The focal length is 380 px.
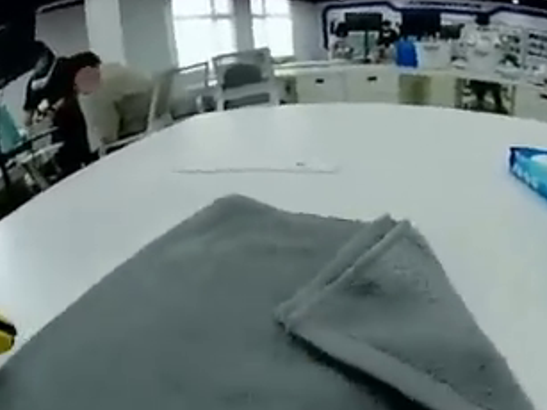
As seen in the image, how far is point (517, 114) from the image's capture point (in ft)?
6.751

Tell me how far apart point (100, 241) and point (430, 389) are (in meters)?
0.399

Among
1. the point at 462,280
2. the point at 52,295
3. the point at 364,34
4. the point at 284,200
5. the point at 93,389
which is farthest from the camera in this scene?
the point at 364,34

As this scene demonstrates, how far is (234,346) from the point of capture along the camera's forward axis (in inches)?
8.07

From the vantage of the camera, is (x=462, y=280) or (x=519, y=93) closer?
(x=462, y=280)

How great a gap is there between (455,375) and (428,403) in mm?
22

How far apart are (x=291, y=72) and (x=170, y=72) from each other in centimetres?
101.9

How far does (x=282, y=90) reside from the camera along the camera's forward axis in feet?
9.155

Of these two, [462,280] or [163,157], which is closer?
[462,280]

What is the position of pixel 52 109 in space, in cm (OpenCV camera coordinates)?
(-147.0, -73.0, 216.1)

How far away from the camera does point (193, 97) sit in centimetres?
288.1

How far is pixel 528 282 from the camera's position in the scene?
222 mm

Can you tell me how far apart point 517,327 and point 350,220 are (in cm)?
17.6

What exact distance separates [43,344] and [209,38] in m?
5.839

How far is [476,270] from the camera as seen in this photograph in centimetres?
24.5

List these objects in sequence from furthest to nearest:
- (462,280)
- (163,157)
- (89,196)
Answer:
(163,157) → (89,196) → (462,280)

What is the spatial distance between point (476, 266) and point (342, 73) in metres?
2.515

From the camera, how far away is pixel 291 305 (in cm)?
22.6

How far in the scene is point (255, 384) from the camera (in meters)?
0.175

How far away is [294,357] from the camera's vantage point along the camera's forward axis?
0.188 meters

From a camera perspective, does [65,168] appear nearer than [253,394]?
No

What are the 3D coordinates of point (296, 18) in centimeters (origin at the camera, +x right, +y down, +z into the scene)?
(26.2, -357.3, 652.4)

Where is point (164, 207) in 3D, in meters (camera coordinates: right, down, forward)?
(-0.139, -0.002, 0.473)
